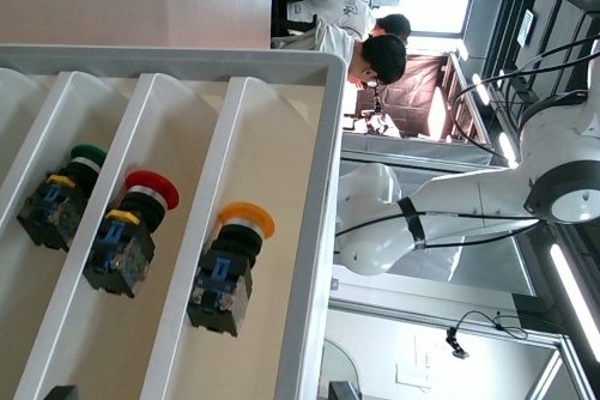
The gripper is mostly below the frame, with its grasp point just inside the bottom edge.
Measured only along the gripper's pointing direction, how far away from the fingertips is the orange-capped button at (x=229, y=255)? 101 mm along the approach axis.
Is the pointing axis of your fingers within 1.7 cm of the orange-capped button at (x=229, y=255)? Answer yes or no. no
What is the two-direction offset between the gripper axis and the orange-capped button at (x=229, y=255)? Shift 7 mm right and 35 mm up.
